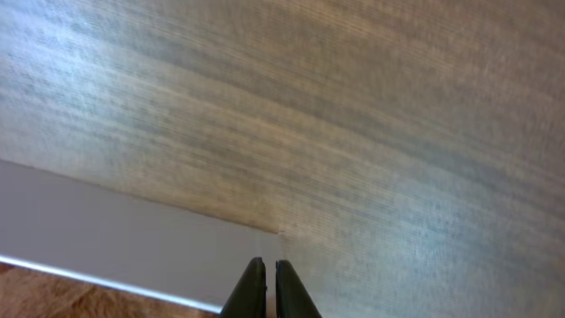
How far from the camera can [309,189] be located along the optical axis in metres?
0.19

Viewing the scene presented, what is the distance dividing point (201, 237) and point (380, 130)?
0.12m

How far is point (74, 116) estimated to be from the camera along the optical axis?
0.549ft

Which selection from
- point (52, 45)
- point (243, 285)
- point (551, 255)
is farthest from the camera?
point (551, 255)

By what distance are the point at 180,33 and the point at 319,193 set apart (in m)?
0.12

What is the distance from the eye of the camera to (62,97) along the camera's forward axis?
0.544 ft

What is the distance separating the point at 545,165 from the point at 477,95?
6.9 cm

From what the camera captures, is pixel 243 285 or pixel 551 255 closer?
pixel 243 285

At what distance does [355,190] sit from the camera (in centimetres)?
18.9

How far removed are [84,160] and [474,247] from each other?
0.823 feet

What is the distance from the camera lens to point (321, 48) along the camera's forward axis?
18.0 centimetres

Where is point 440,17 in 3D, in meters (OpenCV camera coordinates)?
(0.097, -0.087, 0.186)

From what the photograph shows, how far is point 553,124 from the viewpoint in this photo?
7.89 inches

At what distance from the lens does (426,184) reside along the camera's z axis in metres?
0.19

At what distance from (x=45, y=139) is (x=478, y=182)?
10.43 inches

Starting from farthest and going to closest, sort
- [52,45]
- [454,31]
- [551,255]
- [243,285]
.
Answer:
1. [551,255]
2. [454,31]
3. [52,45]
4. [243,285]

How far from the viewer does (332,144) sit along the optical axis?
0.18 meters

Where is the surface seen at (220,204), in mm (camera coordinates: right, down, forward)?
(-37, 27, 181)

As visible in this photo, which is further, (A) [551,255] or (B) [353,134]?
(A) [551,255]

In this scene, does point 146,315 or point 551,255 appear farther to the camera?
point 551,255

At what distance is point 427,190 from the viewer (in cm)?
19.4

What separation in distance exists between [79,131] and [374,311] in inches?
8.36

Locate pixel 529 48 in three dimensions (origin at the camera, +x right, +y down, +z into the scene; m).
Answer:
(0.157, -0.070, 0.194)
